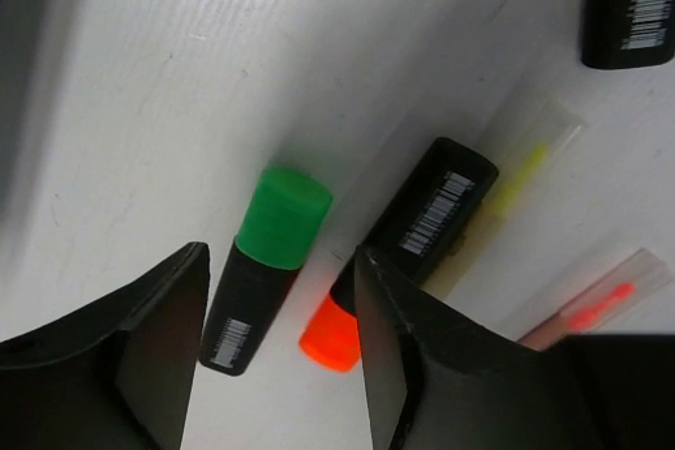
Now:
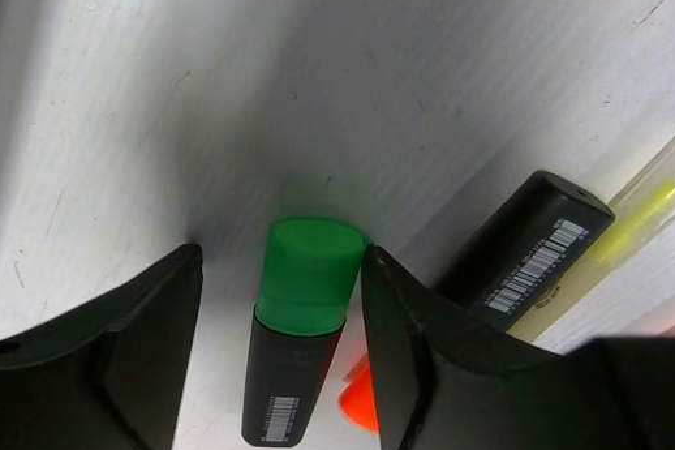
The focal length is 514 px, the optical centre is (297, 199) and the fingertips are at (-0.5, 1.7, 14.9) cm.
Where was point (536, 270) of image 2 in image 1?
[437, 216]
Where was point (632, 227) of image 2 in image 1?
[516, 185]
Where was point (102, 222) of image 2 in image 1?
[113, 173]
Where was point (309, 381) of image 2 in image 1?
[264, 309]
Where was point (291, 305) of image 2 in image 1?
[264, 238]
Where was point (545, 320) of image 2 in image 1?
[459, 267]
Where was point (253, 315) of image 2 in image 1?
[232, 242]
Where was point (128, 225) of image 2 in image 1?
[132, 175]
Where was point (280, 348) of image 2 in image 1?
[248, 273]
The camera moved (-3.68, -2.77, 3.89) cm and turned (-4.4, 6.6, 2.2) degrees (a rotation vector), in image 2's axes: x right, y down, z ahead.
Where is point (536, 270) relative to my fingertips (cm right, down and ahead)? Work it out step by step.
Match in image 1: (437, 216)
Lens distortion: small
Without the rotation = (437, 216) rotated by (4.4, -6.6, -2.2) degrees = (375, 172)
Parallax in x = 375 - 536 = -161 px
Pixels from centre = 375 - 297 = 78 px
Depth = (focal length * move right - pixels from centre * move ahead) / parallax = (514 * (-3.68) - 78 * 3.89) / (-161) = (-1891.52 - 303.42) / (-161) = -2194.94 / (-161) = 13.6 cm
Right of the camera = (x - centre x) * depth / focal length = (536 - 297) * 13.6 / 514 = 6.3 cm
Down from the camera = (y - centre y) * depth / focal length = (270 - 199) * 13.6 / 514 = 1.9 cm
From the fingertips = (right, down, depth) - fingertips = (6.3, 1.9, 13.6) - (-0.5, 1.7, 14.9) = (6.8, 0.2, -1.3) cm
Between the fingers? no
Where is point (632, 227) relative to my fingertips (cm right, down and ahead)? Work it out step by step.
Match in image 1: (516, 185)
Lens distortion: small
Without the rotation = (516, 185) rotated by (4.4, -6.6, -2.2) degrees = (449, 140)
Parallax in x = 449 - 632 = -183 px
Pixels from centre = 449 - 297 = 152 px
Depth = (focal length * move right - pixels from centre * move ahead) / parallax = (514 * (-3.68) - 152 * 3.89) / (-183) = (-1891.52 - 591.28) / (-183) = -2482.8 / (-183) = 13.6 cm
Right of the camera = (x - centre x) * depth / focal length = (632 - 297) * 13.6 / 514 = 8.9 cm
Down from the camera = (y - centre y) * depth / focal length = (227 - 199) * 13.6 / 514 = 0.7 cm
From the fingertips = (right, down, depth) - fingertips = (8.9, 0.7, 13.6) - (-0.5, 1.7, 14.9) = (9.4, -1.0, -1.3) cm
Between the fingers? no
